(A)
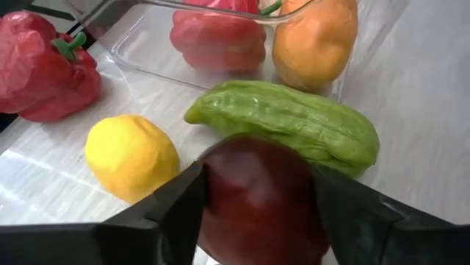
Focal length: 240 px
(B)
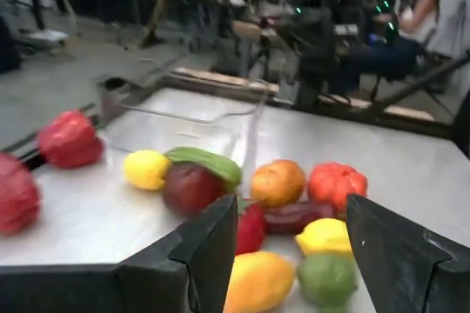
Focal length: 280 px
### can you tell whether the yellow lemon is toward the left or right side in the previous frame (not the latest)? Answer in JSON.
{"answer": "left"}

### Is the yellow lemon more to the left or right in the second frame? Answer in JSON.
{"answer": "left"}

